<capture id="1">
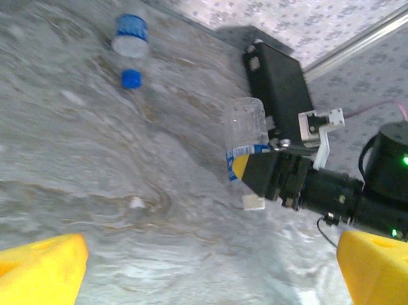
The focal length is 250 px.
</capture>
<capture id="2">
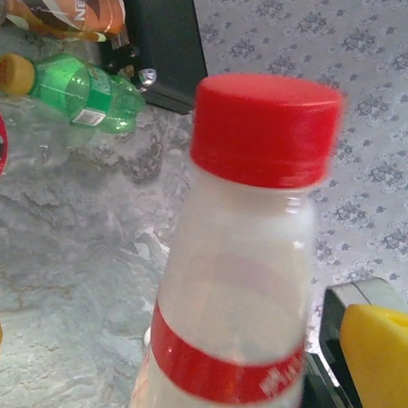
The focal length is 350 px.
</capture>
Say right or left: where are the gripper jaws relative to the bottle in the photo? Right.
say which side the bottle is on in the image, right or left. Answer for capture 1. Left.
